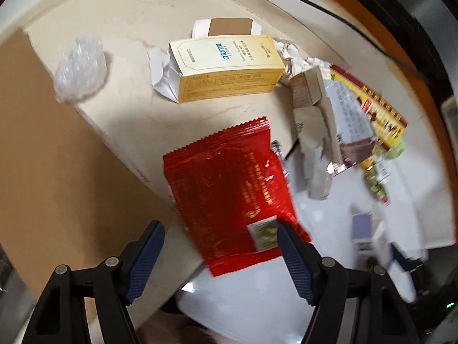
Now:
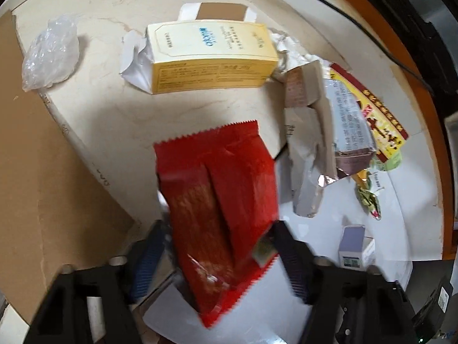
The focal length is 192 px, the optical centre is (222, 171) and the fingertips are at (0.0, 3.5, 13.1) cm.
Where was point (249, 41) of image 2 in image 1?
[258, 53]
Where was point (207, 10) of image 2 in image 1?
[217, 25]
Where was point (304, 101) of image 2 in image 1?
[310, 101]
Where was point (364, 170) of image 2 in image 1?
[368, 158]
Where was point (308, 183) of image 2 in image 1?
[318, 171]
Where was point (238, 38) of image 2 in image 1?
[249, 50]
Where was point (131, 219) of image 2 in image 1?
[171, 209]
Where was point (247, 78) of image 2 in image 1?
[259, 85]
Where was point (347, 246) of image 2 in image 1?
[357, 233]
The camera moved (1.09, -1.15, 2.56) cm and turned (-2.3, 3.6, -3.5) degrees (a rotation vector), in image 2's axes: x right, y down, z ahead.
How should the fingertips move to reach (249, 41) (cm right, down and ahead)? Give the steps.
In image 1: (258, 53)
Lens distortion: too large to triangulate
Estimated depth ≈ 15.0 cm
Right of the camera ≈ 2.6 cm
Down from the camera ≈ -12.2 cm
Offset = (right, down, depth) - fingertips = (2.6, -12.2, 15.0) - (0.0, 3.5, 13.1) = (2.6, -15.7, 1.9) cm
Between the fingers? no
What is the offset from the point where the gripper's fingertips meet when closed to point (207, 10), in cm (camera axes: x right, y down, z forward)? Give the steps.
In image 1: (217, 25)
Lens distortion: too large to triangulate
Estimated depth ≈ 17.7 cm
Right of the camera ≈ -1.9 cm
Down from the camera ≈ -20.1 cm
Offset = (right, down, depth) - fingertips = (-1.9, -20.1, 17.7) - (0.0, 3.5, 13.1) = (-1.9, -23.6, 4.6) cm
Between the fingers? no
